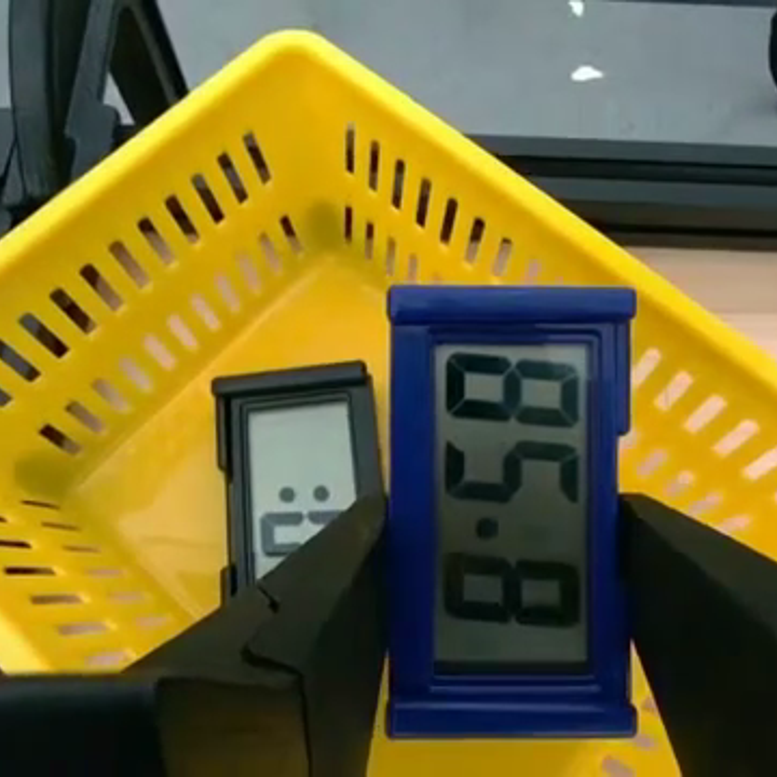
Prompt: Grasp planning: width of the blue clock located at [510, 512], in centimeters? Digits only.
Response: 3.2

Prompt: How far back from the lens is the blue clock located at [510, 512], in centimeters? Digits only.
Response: 9.8

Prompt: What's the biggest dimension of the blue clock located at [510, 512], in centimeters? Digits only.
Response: 6.1

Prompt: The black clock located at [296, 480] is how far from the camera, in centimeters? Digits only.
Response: 14.6

